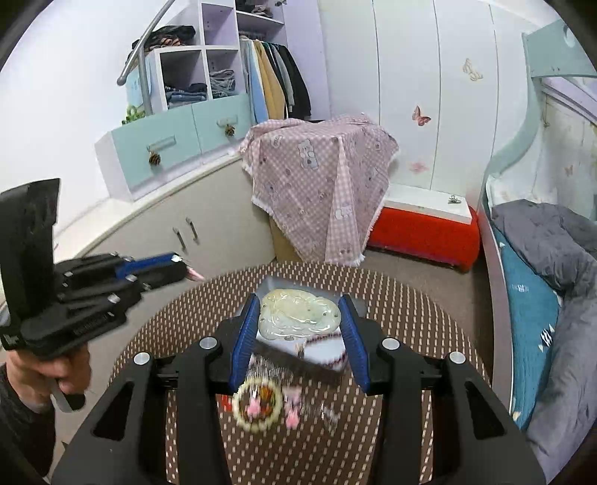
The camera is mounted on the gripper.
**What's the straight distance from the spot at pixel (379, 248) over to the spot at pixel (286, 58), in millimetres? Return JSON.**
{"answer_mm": 1376}

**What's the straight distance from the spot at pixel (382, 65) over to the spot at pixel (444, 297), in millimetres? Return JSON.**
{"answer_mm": 1434}

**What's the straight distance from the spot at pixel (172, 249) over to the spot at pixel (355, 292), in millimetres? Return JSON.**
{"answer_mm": 709}

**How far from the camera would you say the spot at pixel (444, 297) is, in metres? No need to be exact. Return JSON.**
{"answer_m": 1.09}

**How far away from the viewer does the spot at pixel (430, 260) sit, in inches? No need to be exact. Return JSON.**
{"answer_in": 53}

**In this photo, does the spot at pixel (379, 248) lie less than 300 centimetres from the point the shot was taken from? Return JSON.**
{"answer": true}

